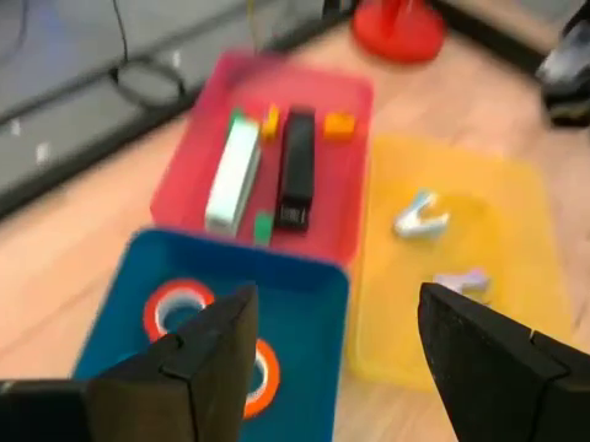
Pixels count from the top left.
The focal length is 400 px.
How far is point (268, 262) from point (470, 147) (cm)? 34.2 cm
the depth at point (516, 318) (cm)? 39.7 cm
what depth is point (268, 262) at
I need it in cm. 34.7 cm
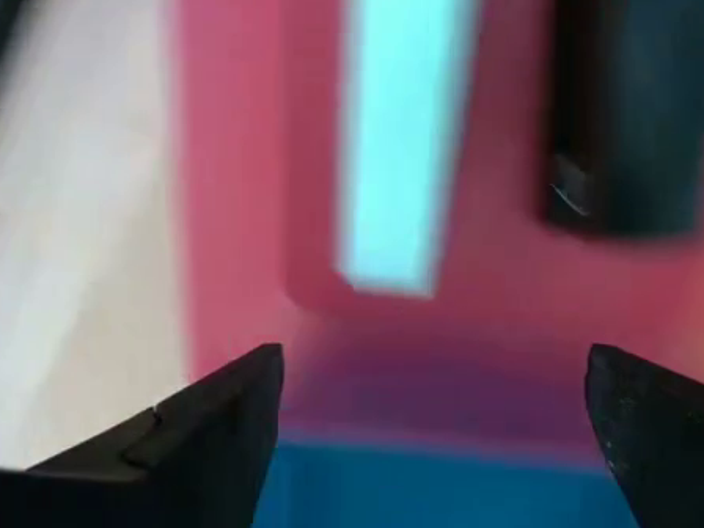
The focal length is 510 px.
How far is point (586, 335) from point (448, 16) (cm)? 13.1 cm
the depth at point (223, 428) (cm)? 7.8 cm
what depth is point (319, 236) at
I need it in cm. 20.1 cm
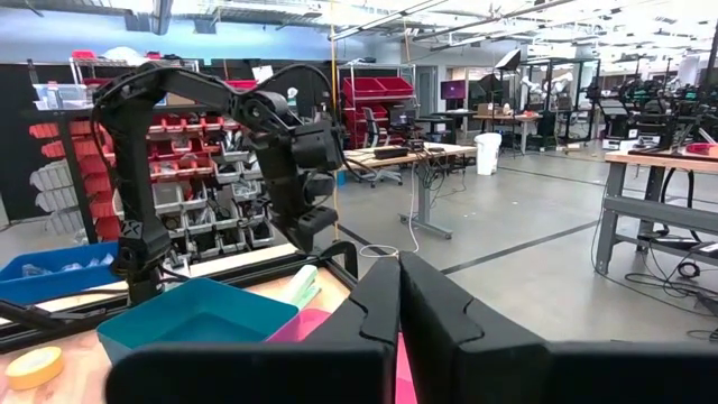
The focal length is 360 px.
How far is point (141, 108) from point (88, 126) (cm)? 213.6 cm
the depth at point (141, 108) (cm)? 59.3 cm
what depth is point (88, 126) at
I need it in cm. 223.3 cm
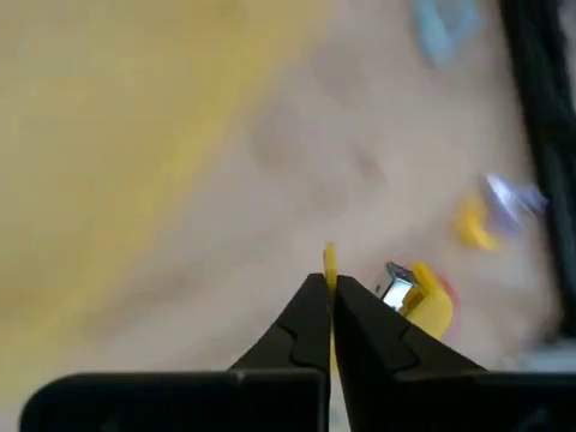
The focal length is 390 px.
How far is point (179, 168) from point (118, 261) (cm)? 6.5 cm
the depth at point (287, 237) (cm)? 27.6 cm
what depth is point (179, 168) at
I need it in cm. 23.9 cm
